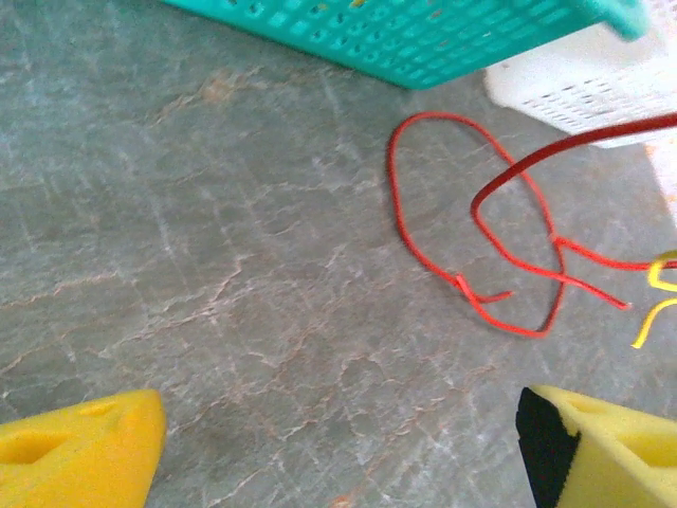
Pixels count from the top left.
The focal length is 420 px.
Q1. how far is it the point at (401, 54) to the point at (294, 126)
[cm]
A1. 6.7 cm

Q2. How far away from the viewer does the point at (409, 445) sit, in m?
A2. 0.176 m

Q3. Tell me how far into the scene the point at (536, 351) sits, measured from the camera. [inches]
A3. 9.9 in

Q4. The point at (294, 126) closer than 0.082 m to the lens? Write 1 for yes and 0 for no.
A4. 0

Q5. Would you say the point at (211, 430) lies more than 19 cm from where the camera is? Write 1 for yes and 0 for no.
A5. 0

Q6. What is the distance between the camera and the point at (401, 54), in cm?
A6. 20.4 cm

